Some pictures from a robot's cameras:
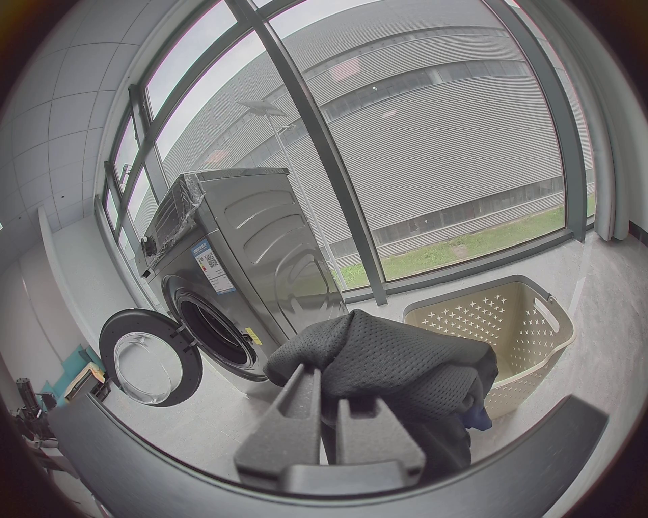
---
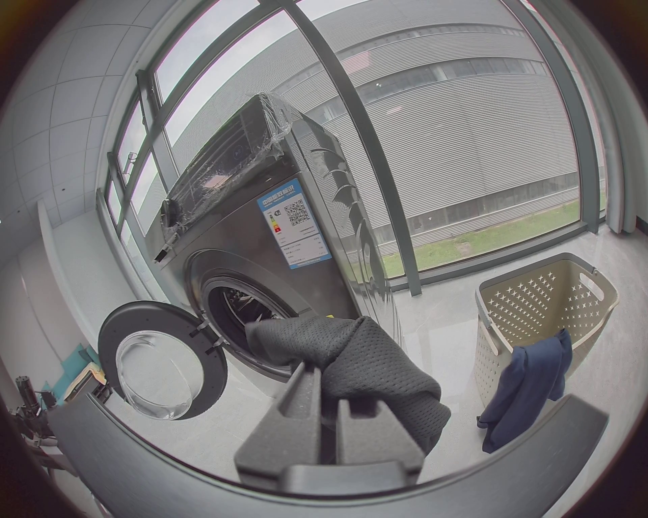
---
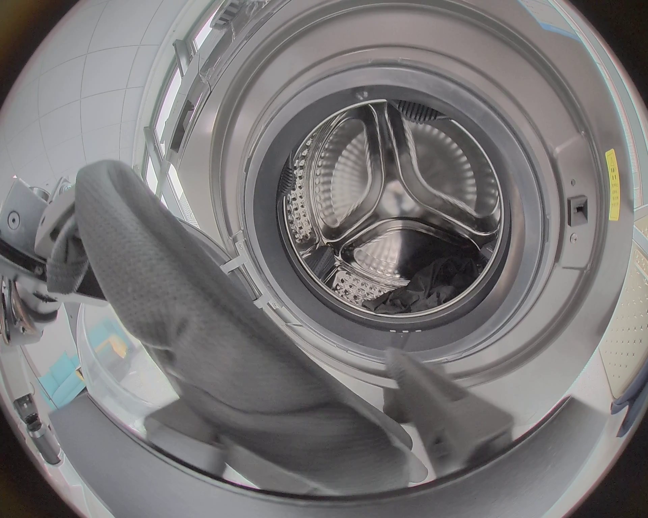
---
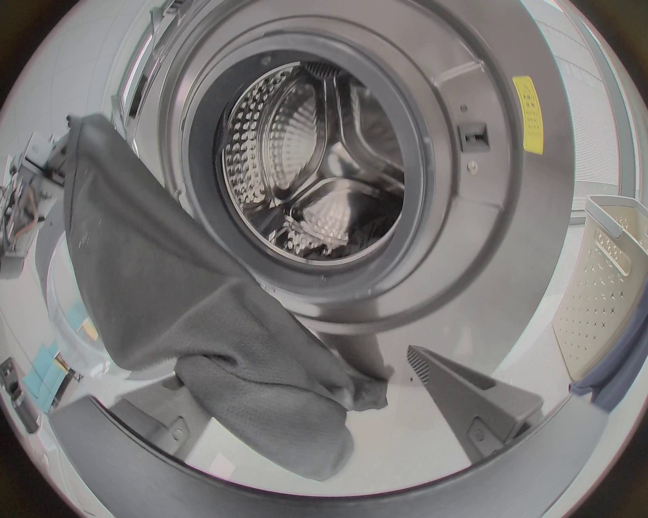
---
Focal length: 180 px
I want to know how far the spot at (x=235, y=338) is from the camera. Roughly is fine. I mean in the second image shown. 48 cm
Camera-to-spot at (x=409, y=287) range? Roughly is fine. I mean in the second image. 90 cm
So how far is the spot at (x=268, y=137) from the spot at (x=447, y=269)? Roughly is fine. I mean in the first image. 130 cm
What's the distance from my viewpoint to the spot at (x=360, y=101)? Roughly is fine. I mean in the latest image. 30 cm
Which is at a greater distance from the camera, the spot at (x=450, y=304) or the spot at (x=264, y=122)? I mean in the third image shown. the spot at (x=450, y=304)
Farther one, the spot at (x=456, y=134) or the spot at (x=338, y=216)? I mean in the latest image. the spot at (x=338, y=216)
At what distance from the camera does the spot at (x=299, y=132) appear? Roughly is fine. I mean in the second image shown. 21 cm
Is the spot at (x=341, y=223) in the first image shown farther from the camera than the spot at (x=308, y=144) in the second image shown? yes
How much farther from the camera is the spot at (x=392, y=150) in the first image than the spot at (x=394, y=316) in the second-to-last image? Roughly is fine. 49 cm
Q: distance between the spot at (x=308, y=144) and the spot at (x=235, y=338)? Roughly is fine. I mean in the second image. 55 cm
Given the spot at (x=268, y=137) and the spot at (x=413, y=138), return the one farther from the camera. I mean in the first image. the spot at (x=268, y=137)
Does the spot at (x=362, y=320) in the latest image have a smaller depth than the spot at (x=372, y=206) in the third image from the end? yes
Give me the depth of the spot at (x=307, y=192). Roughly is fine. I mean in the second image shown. 20 cm
